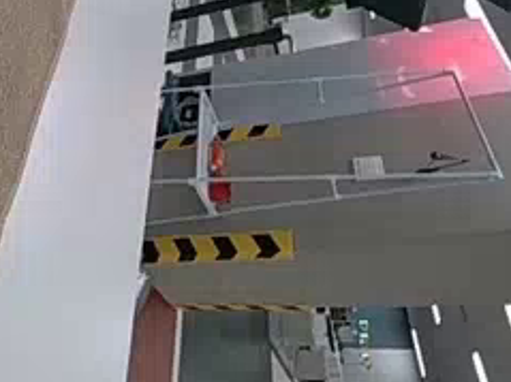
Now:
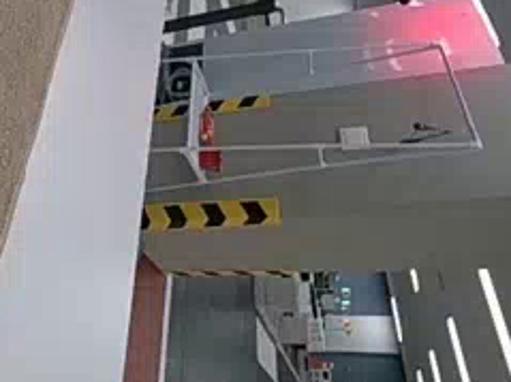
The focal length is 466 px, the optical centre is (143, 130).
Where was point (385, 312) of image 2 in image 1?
[407, 345]
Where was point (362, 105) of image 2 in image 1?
[375, 134]
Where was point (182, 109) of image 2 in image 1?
[191, 139]
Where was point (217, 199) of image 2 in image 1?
[227, 232]
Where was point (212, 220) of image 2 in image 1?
[223, 254]
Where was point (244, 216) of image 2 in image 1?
[256, 249]
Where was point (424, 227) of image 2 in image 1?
[445, 260]
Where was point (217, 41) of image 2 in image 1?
[225, 69]
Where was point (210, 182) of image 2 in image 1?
[220, 214]
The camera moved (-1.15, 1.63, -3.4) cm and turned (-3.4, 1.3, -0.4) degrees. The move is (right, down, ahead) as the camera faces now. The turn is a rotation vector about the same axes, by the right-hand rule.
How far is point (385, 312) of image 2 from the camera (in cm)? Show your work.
Same point in image 1: (407, 345)
Lens distortion: small
With the camera's turn undone = (407, 345) rotated by (3.4, -1.3, 0.4) degrees = (386, 312)
Parallax in x = 386 - 385 = 1 px, too small to triangulate
Depth ≈ 1311.2 cm
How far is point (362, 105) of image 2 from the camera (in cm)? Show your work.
Same point in image 1: (375, 134)
Lens distortion: small
With the camera's turn undone = (375, 134) rotated by (3.4, -1.3, 0.4) degrees = (362, 108)
Parallax in y = 108 - 105 = 3 px, too small to triangulate
Depth ≈ 224.4 cm
